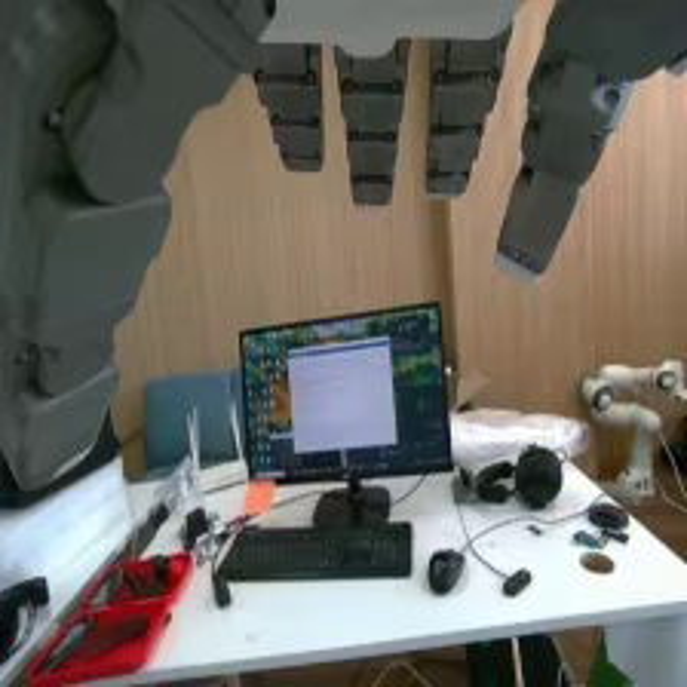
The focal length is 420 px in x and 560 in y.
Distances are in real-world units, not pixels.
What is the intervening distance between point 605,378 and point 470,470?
1.717 metres

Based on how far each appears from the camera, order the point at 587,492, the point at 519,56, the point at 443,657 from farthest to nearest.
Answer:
the point at 519,56, the point at 443,657, the point at 587,492

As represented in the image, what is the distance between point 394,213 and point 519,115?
864 millimetres

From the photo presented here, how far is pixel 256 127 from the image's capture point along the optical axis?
2700 mm

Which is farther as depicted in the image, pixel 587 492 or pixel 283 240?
pixel 283 240

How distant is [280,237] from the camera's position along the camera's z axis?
273.5cm

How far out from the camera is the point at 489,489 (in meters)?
1.062

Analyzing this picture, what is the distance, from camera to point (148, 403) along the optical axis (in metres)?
2.621

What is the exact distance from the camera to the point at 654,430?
91.59 inches

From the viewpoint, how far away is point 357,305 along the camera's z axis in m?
2.751

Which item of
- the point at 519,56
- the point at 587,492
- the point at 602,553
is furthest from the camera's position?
the point at 519,56

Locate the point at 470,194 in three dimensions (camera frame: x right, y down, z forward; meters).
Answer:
(0.739, -0.668, 2.525)

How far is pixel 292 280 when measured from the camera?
9.012ft

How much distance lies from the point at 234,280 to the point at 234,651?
2189 millimetres

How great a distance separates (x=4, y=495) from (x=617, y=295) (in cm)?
298.2

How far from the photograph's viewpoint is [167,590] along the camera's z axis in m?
0.908

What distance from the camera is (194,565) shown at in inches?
39.54

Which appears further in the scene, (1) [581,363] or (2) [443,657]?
(1) [581,363]

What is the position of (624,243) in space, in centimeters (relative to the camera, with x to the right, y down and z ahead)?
(169.2, -45.4, 255.5)

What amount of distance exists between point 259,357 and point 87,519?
59.3cm

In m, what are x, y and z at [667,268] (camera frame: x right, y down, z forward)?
(1.967, -0.343, 2.568)

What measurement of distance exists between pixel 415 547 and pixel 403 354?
1.143ft
